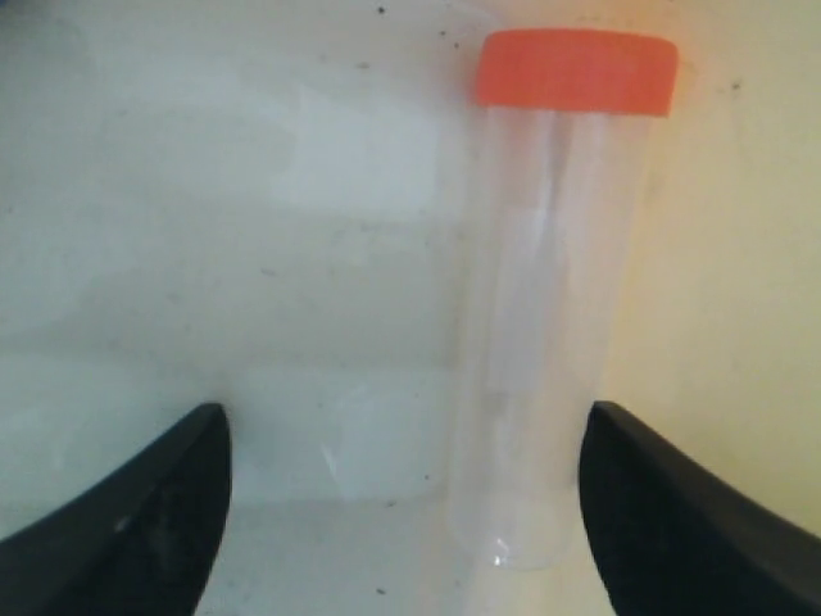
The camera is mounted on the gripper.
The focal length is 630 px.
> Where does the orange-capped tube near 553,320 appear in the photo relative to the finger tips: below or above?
Above.
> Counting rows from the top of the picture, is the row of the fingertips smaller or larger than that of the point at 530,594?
Smaller.
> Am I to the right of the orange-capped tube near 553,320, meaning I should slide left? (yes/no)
No.
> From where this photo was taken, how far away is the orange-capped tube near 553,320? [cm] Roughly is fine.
13
